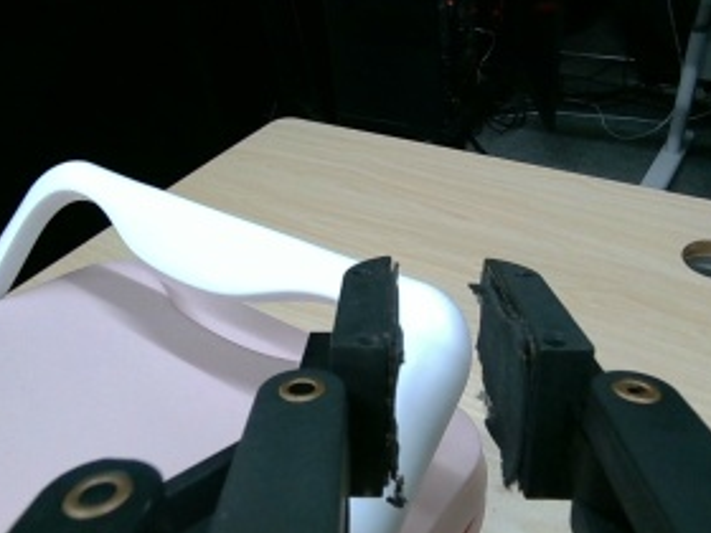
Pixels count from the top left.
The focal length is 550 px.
Q: What's the z-distance of the spot at pixel x=636, y=1 from the camera?
A: 177.1 cm.
Q: Please tell me the depth of the spot at pixel x=242, y=163 as seen from the camera.
A: 66.8 cm.
Q: What's the distance from my viewpoint to the spot at pixel x=222, y=138?
A: 157.0 cm.
Q: I need to know: is the spot at pixel x=349, y=62 nearer the camera than the spot at pixel x=709, y=206 is? Write 1 for yes and 0 for no.
A: 0
Q: What distance separates the spot at pixel x=354, y=186 from the camera?
A: 59.0 cm.
Q: What's the z-distance of the spot at pixel x=636, y=321 from the camera?
A: 38.9 cm.
